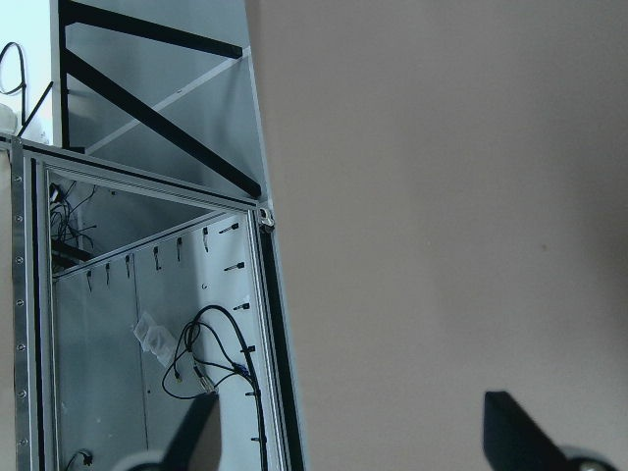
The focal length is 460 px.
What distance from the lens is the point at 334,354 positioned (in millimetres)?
473

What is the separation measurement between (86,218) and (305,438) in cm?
176.5

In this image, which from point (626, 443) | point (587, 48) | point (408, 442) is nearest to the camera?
point (626, 443)

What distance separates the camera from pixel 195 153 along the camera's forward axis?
4.321ft

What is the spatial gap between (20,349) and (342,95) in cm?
72.2

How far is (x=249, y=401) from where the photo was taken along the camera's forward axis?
4.278ft

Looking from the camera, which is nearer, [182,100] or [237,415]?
[237,415]

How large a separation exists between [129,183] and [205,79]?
0.772 metres

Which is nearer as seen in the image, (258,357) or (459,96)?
(459,96)

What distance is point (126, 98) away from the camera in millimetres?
1159

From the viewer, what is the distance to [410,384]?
43.1cm

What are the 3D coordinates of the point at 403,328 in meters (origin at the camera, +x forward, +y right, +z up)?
(0.439, 0.086, -0.087)

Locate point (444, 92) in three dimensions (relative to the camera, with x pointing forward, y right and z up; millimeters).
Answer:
(440, 126, 140)

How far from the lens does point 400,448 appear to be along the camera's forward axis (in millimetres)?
430

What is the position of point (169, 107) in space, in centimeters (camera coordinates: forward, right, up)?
(178.0, -56.6, 50.9)

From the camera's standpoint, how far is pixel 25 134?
0.986m

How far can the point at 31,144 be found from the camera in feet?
2.941

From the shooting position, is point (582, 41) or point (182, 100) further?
point (182, 100)

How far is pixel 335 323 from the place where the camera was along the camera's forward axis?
0.476 m

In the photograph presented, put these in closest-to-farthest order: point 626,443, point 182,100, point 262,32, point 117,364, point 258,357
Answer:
1. point 626,443
2. point 262,32
3. point 258,357
4. point 117,364
5. point 182,100

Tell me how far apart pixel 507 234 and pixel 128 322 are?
1.505 meters

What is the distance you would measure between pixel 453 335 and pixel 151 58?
1841 millimetres

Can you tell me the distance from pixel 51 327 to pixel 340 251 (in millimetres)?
640
